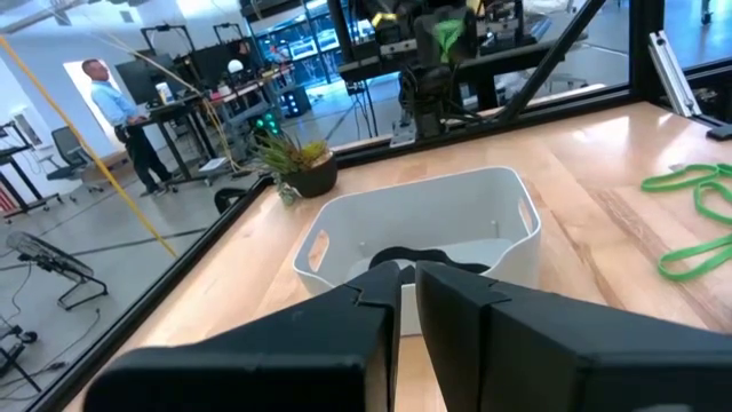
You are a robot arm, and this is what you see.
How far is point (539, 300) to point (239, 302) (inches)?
17 in
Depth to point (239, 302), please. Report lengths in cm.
43 cm
